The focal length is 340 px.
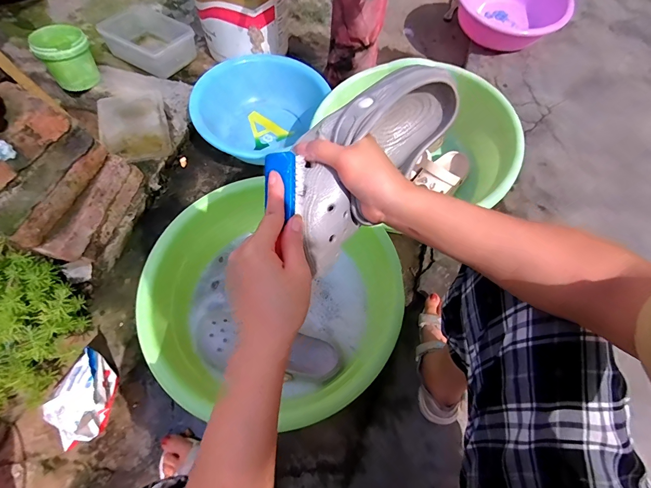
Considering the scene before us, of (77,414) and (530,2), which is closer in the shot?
(77,414)

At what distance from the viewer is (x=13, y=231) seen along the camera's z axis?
592mm

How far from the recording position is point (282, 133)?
103.2 centimetres

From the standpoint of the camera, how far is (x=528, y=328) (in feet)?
1.132

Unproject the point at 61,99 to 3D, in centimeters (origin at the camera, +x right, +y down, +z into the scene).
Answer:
(-78.1, -42.8, 101.0)

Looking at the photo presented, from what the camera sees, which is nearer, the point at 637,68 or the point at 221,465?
the point at 221,465

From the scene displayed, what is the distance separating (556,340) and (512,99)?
1058mm

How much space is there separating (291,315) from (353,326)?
17.77 inches

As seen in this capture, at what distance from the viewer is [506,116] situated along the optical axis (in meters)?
0.838

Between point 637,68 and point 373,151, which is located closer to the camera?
point 373,151

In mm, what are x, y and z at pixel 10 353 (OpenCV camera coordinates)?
(-507, 176, 550)

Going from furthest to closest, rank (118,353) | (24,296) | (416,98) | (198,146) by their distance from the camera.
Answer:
(198,146)
(118,353)
(24,296)
(416,98)

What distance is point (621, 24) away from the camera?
4.417 ft

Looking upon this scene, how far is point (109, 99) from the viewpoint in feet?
3.117

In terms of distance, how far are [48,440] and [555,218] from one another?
48.72 inches

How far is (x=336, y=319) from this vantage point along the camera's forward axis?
712mm

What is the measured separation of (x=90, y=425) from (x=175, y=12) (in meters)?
1.392

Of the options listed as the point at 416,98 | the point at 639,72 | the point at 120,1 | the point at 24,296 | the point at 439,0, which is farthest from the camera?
the point at 439,0

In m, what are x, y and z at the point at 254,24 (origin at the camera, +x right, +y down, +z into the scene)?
(-0.211, -0.654, 1.017)

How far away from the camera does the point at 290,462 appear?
0.655 m

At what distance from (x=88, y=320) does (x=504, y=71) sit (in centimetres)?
142.0

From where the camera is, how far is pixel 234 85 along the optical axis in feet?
3.343

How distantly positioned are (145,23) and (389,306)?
51.99 inches
